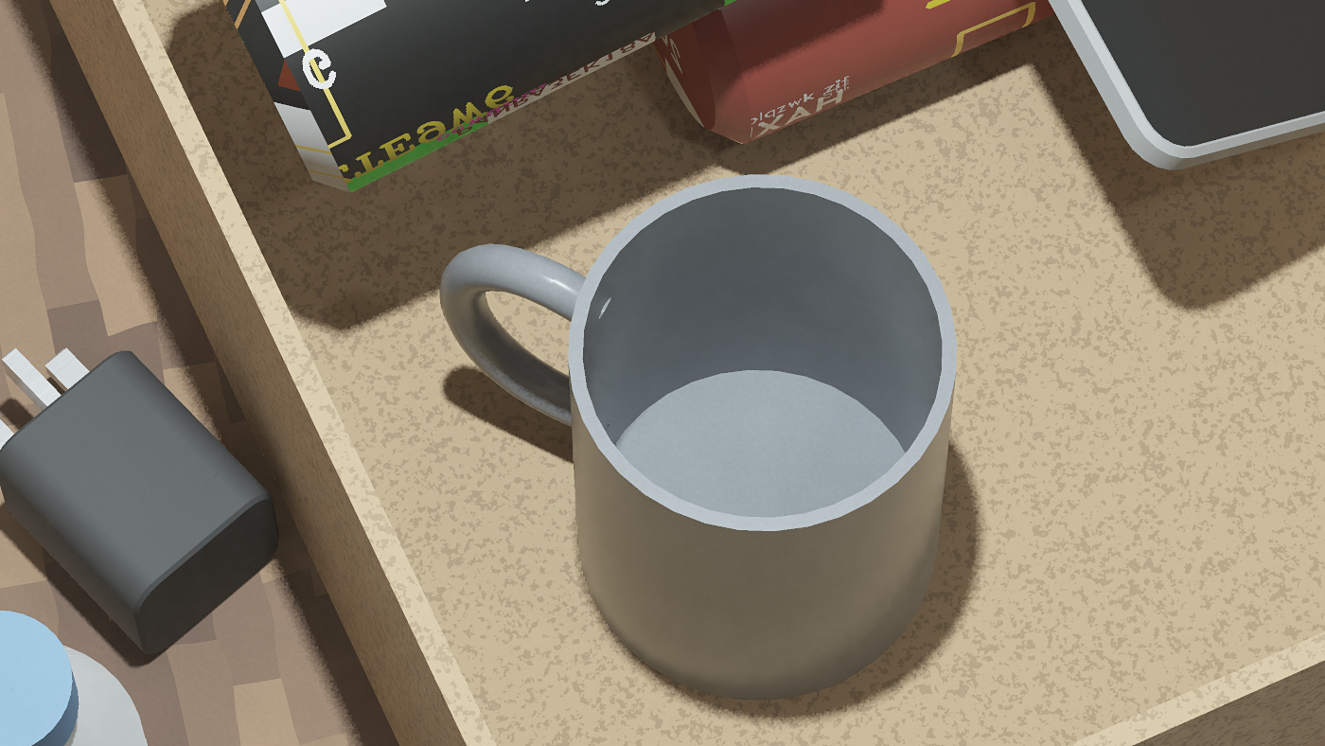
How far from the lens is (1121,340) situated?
4.243 feet

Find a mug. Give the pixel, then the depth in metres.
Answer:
[742, 413], 1.282 metres

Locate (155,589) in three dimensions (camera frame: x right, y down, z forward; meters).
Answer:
(-0.109, 0.046, 1.236)

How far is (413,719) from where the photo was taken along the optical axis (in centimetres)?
120.9

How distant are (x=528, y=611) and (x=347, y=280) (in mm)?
90

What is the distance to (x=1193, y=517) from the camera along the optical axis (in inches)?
50.25

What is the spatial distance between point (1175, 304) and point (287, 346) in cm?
23.2

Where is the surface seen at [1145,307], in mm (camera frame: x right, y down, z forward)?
(109, -15, 1297)

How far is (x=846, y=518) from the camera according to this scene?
1.172 metres

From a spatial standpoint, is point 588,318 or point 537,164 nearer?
point 588,318

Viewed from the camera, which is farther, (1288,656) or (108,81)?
(108,81)

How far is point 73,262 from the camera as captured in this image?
1.306 meters

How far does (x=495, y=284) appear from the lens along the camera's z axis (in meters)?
1.210

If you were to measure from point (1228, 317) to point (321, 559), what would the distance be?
21.2cm

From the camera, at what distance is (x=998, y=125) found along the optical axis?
1.315 metres

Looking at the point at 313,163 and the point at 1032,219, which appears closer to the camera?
the point at 313,163

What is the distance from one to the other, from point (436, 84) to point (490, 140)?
0.118 meters

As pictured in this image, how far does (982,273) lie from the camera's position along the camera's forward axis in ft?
4.265
